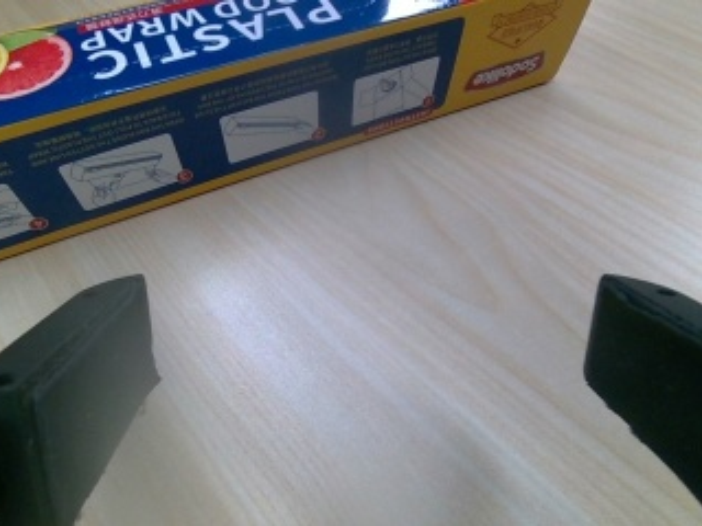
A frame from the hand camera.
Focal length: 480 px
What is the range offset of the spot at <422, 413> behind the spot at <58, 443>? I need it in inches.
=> 3.2 inches.
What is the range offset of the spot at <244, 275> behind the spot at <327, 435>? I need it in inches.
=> 1.1 inches.
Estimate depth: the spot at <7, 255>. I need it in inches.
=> 6.4 inches.
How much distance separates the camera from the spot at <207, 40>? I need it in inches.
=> 6.0 inches.
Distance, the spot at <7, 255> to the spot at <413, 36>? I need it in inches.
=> 6.5 inches.
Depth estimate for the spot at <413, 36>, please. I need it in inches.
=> 6.8 inches.
